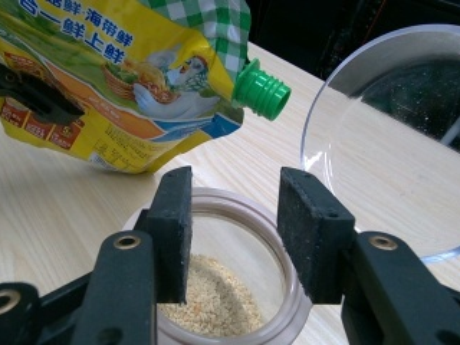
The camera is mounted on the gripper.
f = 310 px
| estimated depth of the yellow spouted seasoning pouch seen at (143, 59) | 0.14 metres |
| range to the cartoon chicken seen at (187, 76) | 0.14 metres |
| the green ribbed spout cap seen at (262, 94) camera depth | 0.13 metres |
